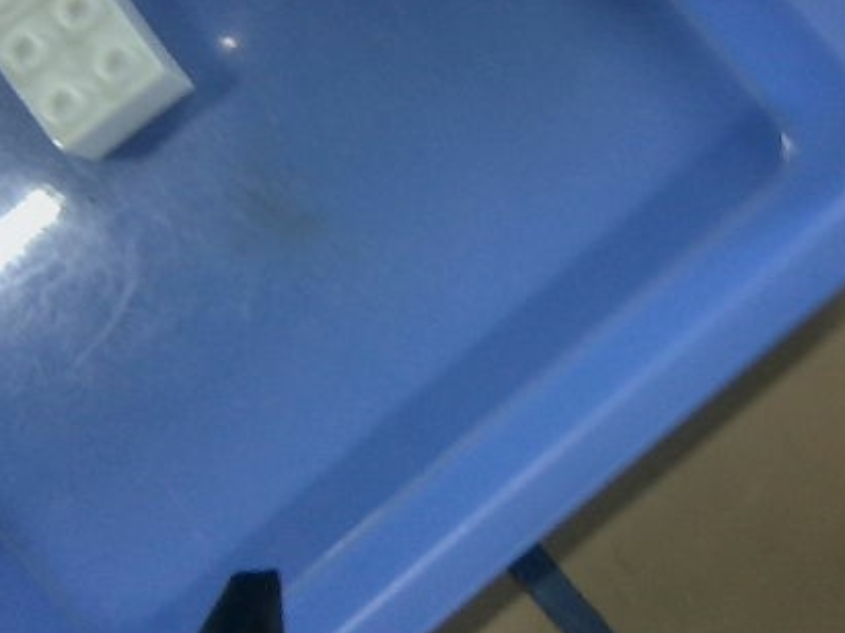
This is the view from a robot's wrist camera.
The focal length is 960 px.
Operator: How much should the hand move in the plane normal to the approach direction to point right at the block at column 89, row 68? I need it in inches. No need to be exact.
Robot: The gripper should go 4 inches to the left and 4 inches up.
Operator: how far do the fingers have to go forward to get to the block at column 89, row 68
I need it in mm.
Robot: 75 millimetres or so.
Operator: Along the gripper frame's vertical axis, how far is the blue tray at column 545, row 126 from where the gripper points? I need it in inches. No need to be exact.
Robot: Move the gripper 3 inches up.
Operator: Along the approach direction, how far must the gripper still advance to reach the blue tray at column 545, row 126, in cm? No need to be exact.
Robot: Approximately 9 centimetres.
